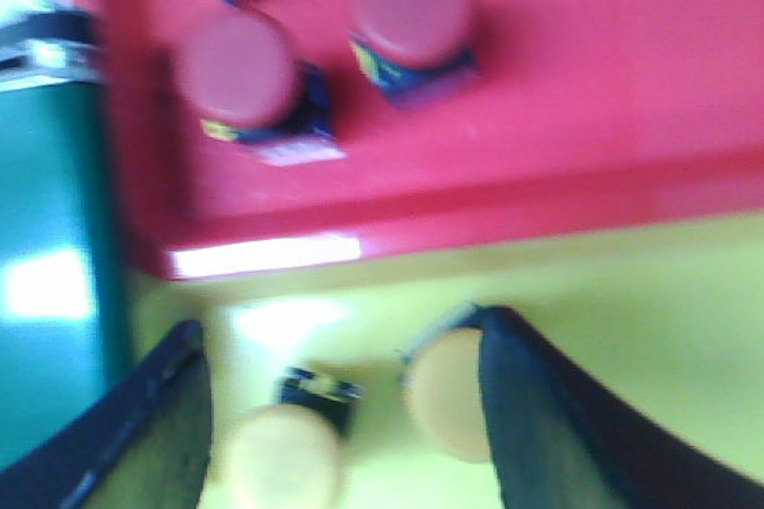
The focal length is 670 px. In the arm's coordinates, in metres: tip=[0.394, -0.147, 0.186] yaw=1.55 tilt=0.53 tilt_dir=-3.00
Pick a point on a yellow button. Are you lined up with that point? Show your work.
Yellow button: at (443, 397)
Where the gripper would land: (390, 323)
Offset right in the picture: about 0.018 m
Offset up in the picture: about -0.019 m
Picture right, in the arm's axes = (cos(yaw), sin(yaw)) = (cos(1.55), sin(1.55)) = (0.021, 1.000)
Picture up, in the arm's axes = (-sin(yaw), cos(yaw)) = (-1.000, 0.021)
Move = offset right * picture right + offset up * picture up = 0.018 * (0.021, 1.000) + (-0.019) * (-1.000, 0.021) = (0.019, 0.018) m
Target = tip + move = (0.394, -0.147) + (0.019, 0.018) = (0.413, -0.129) m
Distance to move = sqrt(0.019^2 + 0.018^2) = 0.026 m
Lined up (within 0.02 m)? 0.026 >= 0.02, so no
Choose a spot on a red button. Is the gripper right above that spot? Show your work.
Red button: at (236, 65)
Where the gripper would land: (390, 323)
Offset right in the picture: about -0.043 m
Offset up in the picture: about 0.085 m
Picture right, in the arm's axes = (cos(yaw), sin(yaw)) = (cos(1.55), sin(1.55)) = (0.021, 1.000)
Picture up, in the arm's axes = (-sin(yaw), cos(yaw)) = (-1.000, 0.021)
Move = offset right * picture right + offset up * picture up = -0.043 * (0.021, 1.000) + 0.085 * (-1.000, 0.021) = (-0.086, -0.041) m
Target = tip + move = (0.394, -0.147) + (-0.086, -0.041) = (0.308, -0.188) m
Distance to move = sqrt((-0.086)^2 + (-0.041)^2) = 0.095 m
Lined up (within 0.02 m)? 0.095 >= 0.02, so no
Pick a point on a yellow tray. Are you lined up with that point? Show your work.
Yellow tray: at (665, 312)
Where the gripper would land: (390, 323)
Offset right in the picture: about 0.108 m
Offset up in the picture: about 0.003 m
Picture right, in the arm's axes = (cos(yaw), sin(yaw)) = (cos(1.55), sin(1.55)) = (0.021, 1.000)
Picture up, in the arm's axes = (-sin(yaw), cos(yaw)) = (-1.000, 0.021)
Move = offset right * picture right + offset up * picture up = 0.108 * (0.021, 1.000) + 0.003 * (-1.000, 0.021) = (-0.001, 0.108) m
Target = tip + move = (0.394, -0.147) + (-0.001, 0.108) = (0.393, -0.039) m
Distance to move = sqrt((-0.001)^2 + 0.108^2) = 0.108 m
Lined up (within 0.02 m)? 0.108 >= 0.02, so no
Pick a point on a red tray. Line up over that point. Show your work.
Red tray: at (623, 106)
Where the gripper would land: (390, 323)
Offset right in the picture: about 0.096 m
Offset up in the picture: about 0.085 m
Picture right, in the arm's axes = (cos(yaw), sin(yaw)) = (cos(1.55), sin(1.55)) = (0.021, 1.000)
Picture up, in the arm's axes = (-sin(yaw), cos(yaw)) = (-1.000, 0.021)
Move = offset right * picture right + offset up * picture up = 0.096 * (0.021, 1.000) + 0.085 * (-1.000, 0.021) = (-0.083, 0.098) m
Target = tip + move = (0.394, -0.147) + (-0.083, 0.098) = (0.311, -0.049) m
Distance to move = sqrt((-0.083)^2 + 0.098^2) = 0.128 m
Lined up to begin with (within 0.02 m)? 0.128 >= 0.02, so no
